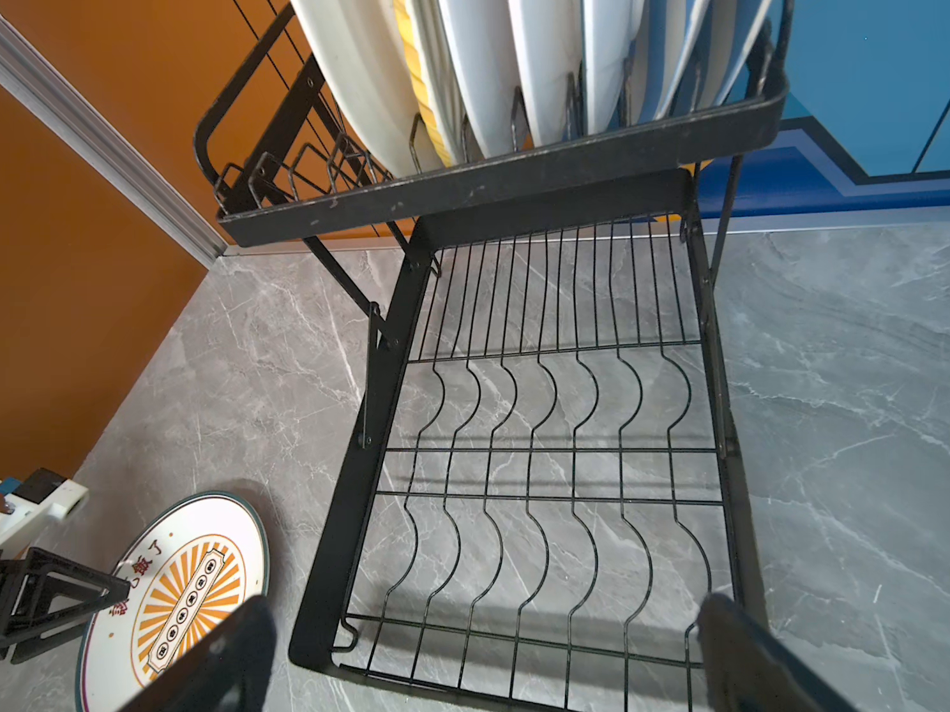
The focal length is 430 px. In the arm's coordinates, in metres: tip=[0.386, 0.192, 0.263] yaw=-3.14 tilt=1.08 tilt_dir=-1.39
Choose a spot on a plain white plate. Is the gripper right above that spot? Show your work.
Plain white plate: at (353, 36)
Where the gripper would land: (600, 662)
Offset right in the image ≈ -0.038 m
Offset up in the image ≈ 0.177 m
Image right, in the arm's axes = (cos(yaw), sin(yaw)) = (cos(-3.14), sin(-3.14)) = (-1.000, -0.002)
Image up, in the arm's axes = (-sin(yaw), cos(yaw)) = (0.002, -1.000)
Move = offset right × image right + offset up × image up = -0.038 × (-1.000, -0.002) + 0.177 × (0.002, -1.000) = (0.038, -0.177) m
Target = tip + move = (0.386, 0.192) + (0.038, -0.177) = (0.424, 0.015) m
Length of the move = √(0.038² + (-0.177)²) = 0.181 m
Lined up (within 0.02 m)? 0.181 ≥ 0.02, so no
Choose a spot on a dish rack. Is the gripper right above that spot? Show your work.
Dish rack: at (540, 514)
Where the gripper would land: (600, 662)
Offset right in the image ≈ -0.035 m
Offset up in the image ≈ 0.096 m
Image right, in the arm's axes = (cos(yaw), sin(yaw)) = (cos(-3.14), sin(-3.14)) = (-1.000, -0.002)
Image up, in the arm's axes = (-sin(yaw), cos(yaw)) = (0.002, -1.000)
Move = offset right × image right + offset up × image up = -0.035 × (-1.000, -0.002) + 0.096 × (0.002, -1.000) = (0.035, -0.096) m
Target = tip + move = (0.386, 0.192) + (0.035, -0.096) = (0.421, 0.096) m
Length of the move = √(0.035² + (-0.096)²) = 0.102 m
Lined up (within 0.02 m)? 0.102 ≥ 0.02, so no
